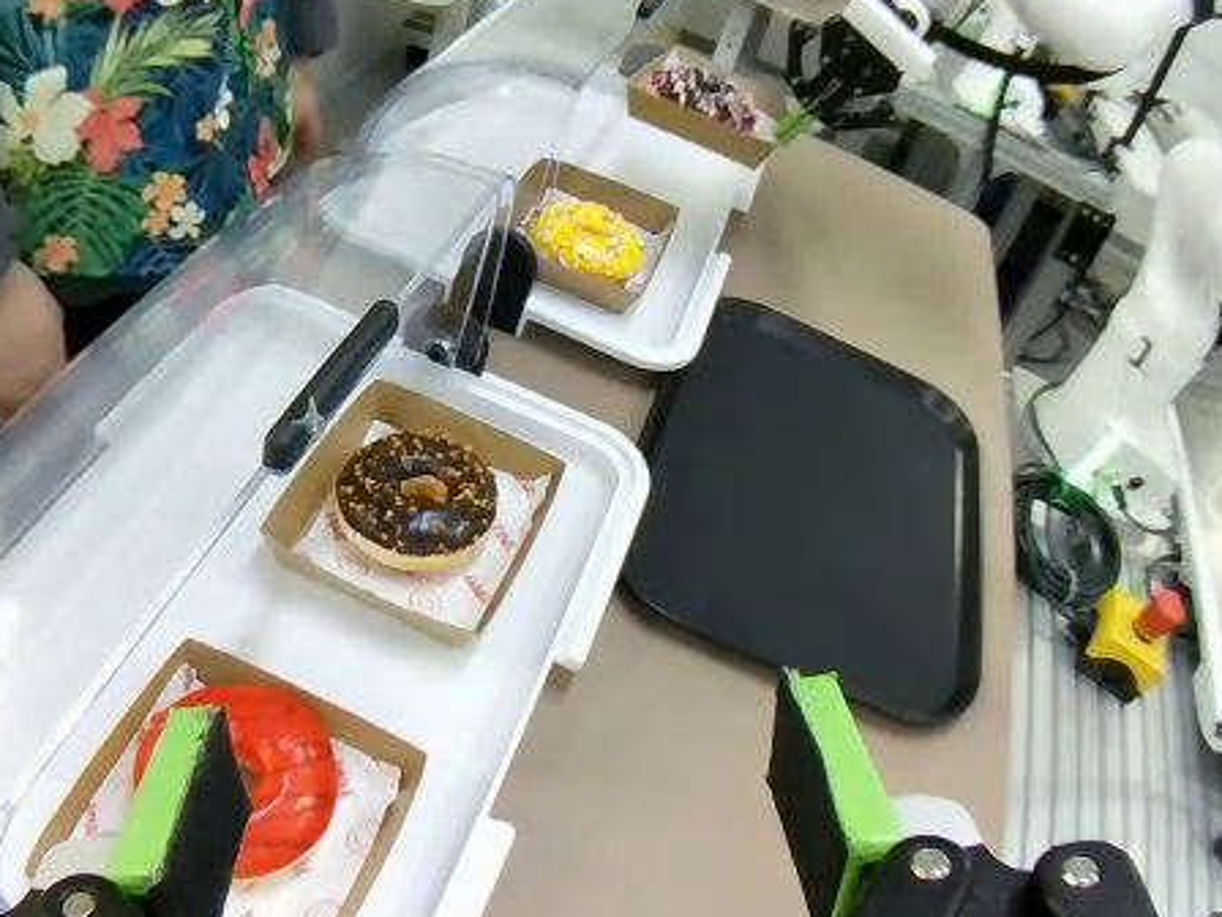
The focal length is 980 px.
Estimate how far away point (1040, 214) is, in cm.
199.4
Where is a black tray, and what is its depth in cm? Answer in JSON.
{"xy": [811, 519], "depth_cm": 65.4}
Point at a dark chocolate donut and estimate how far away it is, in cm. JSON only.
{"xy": [415, 492], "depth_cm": 56.1}
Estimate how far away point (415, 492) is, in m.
0.56
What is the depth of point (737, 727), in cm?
53.1
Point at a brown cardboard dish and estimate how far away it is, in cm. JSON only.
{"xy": [301, 506], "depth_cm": 54.3}
